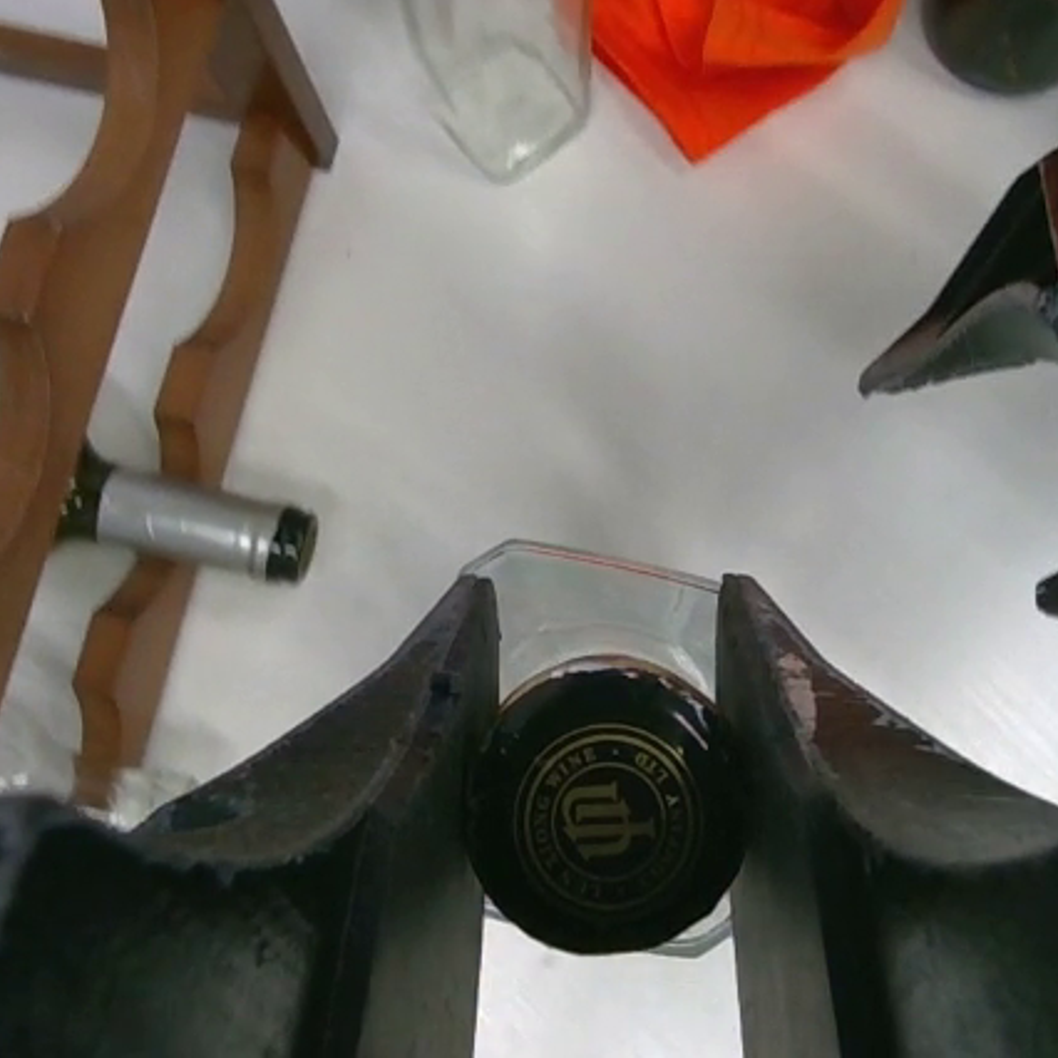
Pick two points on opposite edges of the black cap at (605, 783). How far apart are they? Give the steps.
Physical span ≈ 3.2 cm
Edges: (605, 659), (605, 952)
Apparent span = 952 − 659 = 293 px
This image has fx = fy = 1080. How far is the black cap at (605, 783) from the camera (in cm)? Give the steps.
Depth = focal length × physical span ÷ apparent span = 1080 × 3.2 ÷ 293 = 11.8 cm
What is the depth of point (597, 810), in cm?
12.1
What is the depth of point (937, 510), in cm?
41.5
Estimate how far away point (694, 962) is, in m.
0.383
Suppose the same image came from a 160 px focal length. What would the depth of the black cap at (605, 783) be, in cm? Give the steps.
Depth = focal length × physical span ÷ apparent span = 160 × 3.2 ÷ 293 = 1.7 cm
